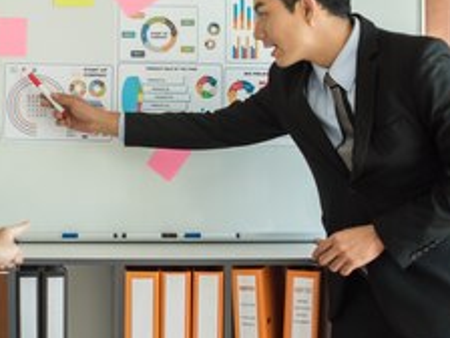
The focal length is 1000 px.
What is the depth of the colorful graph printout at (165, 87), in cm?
289.8
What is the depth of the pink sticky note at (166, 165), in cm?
288.5
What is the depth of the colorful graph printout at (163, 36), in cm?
288.7
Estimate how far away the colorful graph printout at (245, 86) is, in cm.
290.4
